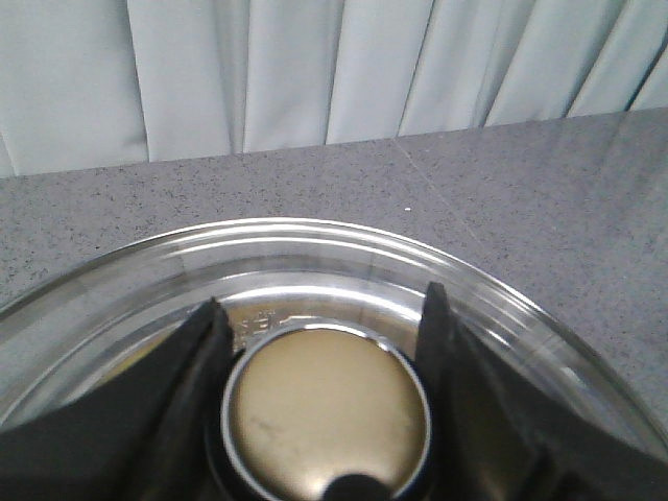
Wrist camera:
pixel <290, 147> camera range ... 22 in
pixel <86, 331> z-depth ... 7 in
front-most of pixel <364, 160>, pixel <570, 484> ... pixel <570, 484>
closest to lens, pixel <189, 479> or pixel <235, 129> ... pixel <189, 479>
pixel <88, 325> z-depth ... 7 in
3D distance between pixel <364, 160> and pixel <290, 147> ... 3 in
